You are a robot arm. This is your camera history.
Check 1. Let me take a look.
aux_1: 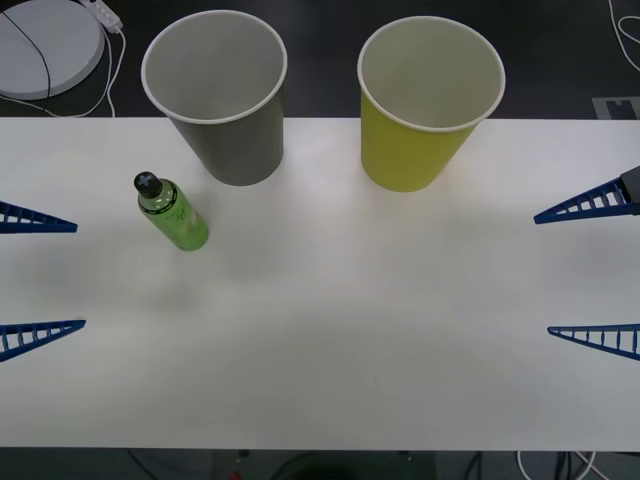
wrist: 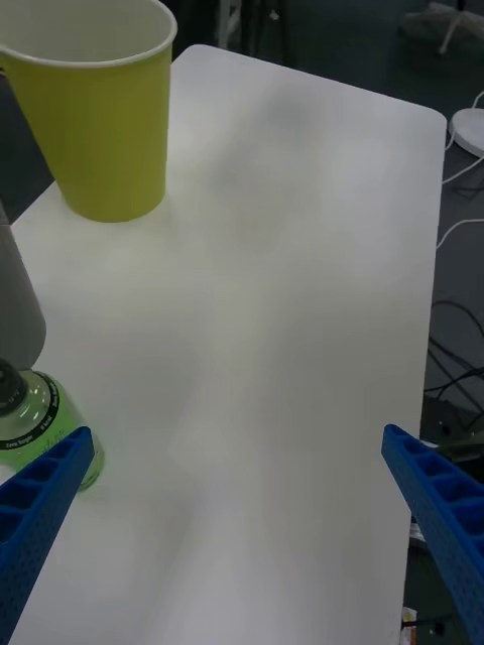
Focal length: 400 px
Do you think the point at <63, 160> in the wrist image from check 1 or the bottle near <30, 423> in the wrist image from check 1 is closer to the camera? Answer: bottle near <30, 423> in the wrist image from check 1
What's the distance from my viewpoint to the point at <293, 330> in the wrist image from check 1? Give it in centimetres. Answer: 51.8
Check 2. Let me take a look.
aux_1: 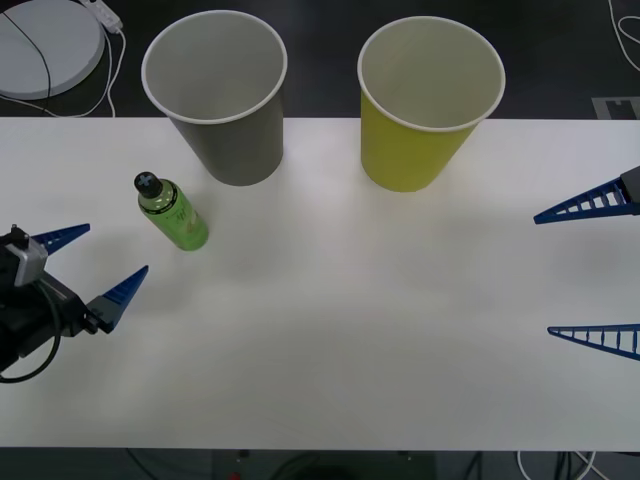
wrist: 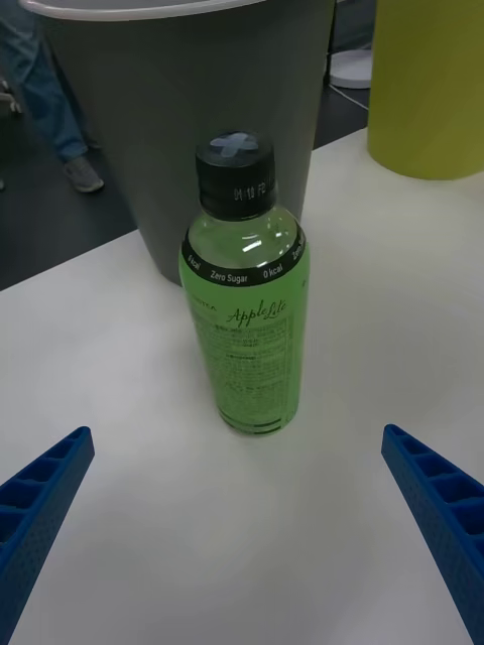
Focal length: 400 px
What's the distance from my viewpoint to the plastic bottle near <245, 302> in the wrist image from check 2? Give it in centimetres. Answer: 17.0
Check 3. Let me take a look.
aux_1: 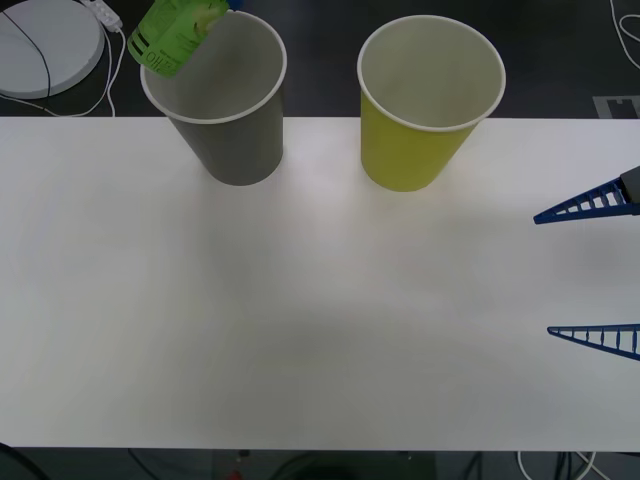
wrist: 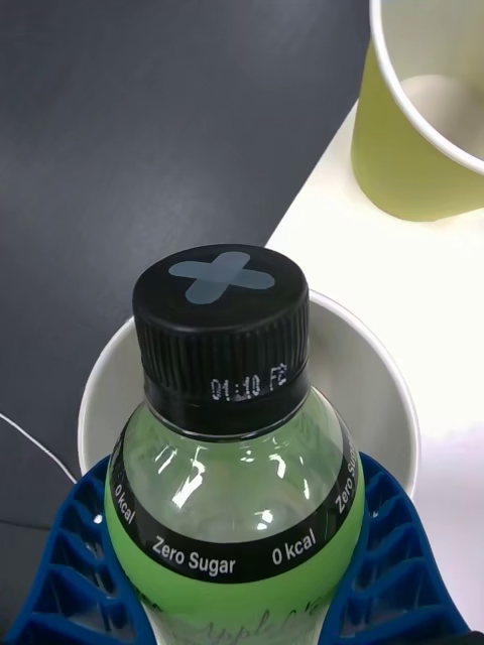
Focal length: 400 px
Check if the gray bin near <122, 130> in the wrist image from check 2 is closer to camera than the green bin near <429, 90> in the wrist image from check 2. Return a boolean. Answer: True
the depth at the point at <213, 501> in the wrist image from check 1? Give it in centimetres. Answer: 39.4
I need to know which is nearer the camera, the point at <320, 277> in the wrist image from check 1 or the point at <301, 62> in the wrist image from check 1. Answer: point at <320, 277> in the wrist image from check 1
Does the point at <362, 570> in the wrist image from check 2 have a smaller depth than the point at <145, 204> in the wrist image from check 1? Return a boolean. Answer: True
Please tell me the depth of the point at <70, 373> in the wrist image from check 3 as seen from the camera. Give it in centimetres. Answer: 109.1
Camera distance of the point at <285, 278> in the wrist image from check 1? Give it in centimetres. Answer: 56.4
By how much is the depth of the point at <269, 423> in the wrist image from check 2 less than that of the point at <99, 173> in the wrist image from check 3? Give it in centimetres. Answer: 77.1
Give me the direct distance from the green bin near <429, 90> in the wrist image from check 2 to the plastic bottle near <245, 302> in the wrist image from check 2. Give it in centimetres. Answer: 37.1
